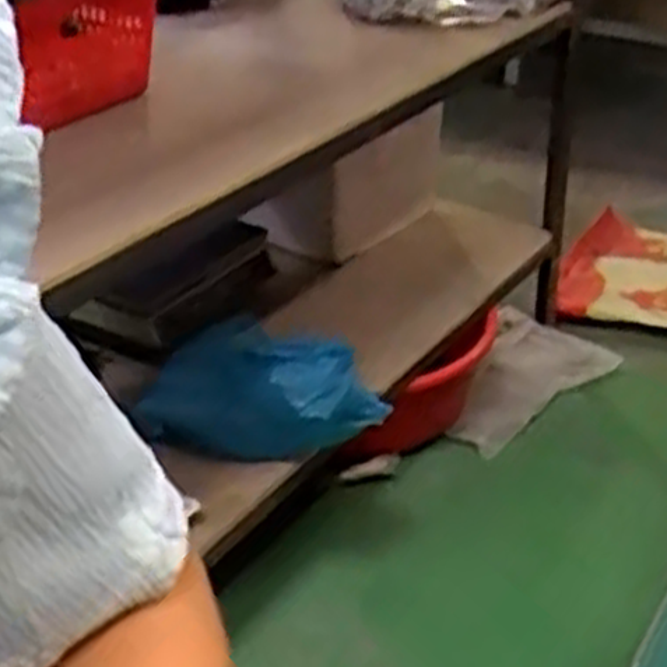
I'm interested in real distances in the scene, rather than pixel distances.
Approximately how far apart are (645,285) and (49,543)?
182.8cm

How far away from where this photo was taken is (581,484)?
1.499m

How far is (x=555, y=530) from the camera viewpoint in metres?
1.362

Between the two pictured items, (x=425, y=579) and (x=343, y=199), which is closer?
(x=425, y=579)

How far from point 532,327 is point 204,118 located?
2.192 ft

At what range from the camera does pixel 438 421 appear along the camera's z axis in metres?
1.703

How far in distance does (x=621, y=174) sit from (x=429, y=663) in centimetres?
155.1

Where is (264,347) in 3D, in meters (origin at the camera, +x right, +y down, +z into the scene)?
(-0.081, 0.017, 1.330)

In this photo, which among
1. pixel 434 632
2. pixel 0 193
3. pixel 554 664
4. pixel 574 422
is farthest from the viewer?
pixel 574 422

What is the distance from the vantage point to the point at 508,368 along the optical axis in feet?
5.973

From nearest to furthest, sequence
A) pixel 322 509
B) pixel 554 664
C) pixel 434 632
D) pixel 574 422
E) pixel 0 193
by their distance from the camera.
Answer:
pixel 0 193, pixel 554 664, pixel 434 632, pixel 322 509, pixel 574 422

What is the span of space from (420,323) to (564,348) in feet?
1.162

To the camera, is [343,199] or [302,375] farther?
[343,199]

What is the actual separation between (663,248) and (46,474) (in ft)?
6.620

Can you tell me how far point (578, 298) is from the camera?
1.957 m

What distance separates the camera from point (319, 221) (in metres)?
1.733

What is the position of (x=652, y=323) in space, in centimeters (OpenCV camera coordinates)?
(53.6, -1.6, 188.0)

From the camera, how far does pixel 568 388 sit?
1.779 meters

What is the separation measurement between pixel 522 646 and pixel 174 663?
0.913 m

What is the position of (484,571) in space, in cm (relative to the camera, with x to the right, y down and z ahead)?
(17.8, 28.0, 131.5)

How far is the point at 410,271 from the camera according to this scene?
5.833 ft

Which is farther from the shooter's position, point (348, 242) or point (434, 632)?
point (348, 242)

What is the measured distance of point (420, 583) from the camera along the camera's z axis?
1.340m
